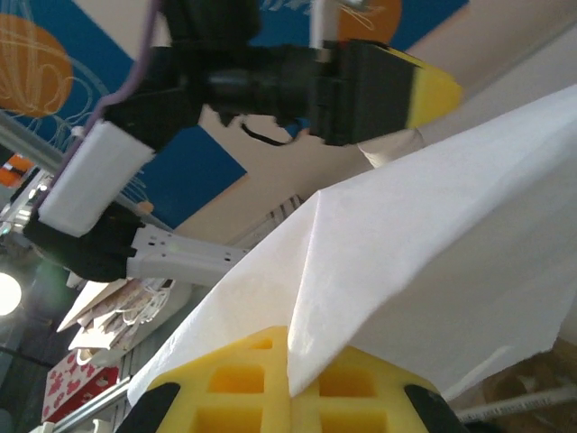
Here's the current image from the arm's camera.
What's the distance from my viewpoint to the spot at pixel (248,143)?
The z-distance from the camera to the spot at pixel (248,143) is 73.6 cm.
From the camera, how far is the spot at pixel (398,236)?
The distance from the camera to the spot at pixel (398,236) is 8.3 cm.
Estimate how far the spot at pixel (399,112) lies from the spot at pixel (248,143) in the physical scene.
The distance from the spot at pixel (248,143) to the spot at pixel (399,112) is 55.0 cm.
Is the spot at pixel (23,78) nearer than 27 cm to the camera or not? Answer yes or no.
No
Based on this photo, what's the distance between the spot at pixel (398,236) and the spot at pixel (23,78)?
Measured in 3D, the distance from the spot at pixel (398,236) to the spot at pixel (23,78) is 72.1 cm.
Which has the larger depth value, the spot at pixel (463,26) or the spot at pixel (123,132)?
In this photo, of the spot at pixel (463,26) and the spot at pixel (123,132), the more distant one is the spot at pixel (463,26).
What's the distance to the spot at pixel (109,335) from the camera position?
Relative to the camera, the spot at pixel (109,335) sits at a depth of 77.8 cm.
